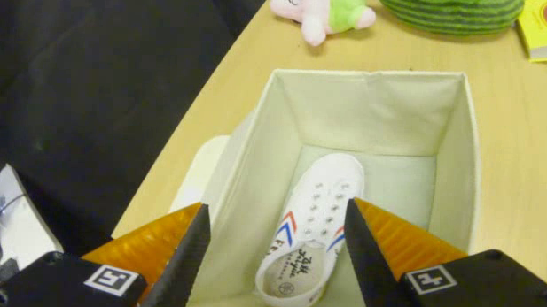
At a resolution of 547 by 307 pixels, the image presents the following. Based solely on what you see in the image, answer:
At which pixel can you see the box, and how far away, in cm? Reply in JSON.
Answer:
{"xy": [402, 185], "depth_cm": 33.3}

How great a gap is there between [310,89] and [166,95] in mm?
748

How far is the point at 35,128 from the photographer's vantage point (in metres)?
0.591

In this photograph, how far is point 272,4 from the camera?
0.615 m

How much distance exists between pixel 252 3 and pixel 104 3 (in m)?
0.474

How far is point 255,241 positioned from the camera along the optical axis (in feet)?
1.014

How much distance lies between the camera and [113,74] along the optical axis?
0.708m

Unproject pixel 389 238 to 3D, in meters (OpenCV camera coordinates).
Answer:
(0.050, 0.046, 0.116)

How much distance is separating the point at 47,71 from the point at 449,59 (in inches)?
36.60

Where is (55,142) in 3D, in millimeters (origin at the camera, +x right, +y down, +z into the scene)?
(-632, 10, 655)

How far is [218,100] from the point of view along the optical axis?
0.525 meters

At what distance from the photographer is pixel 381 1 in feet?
1.533

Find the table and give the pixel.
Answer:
(542, 173)

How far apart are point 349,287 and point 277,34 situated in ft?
1.908

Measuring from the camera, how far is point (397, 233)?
11.9cm

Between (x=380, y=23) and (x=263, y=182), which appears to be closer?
(x=263, y=182)

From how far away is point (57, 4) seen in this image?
46.1cm

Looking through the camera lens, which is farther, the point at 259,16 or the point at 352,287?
the point at 259,16

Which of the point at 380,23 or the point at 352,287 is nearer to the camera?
the point at 352,287
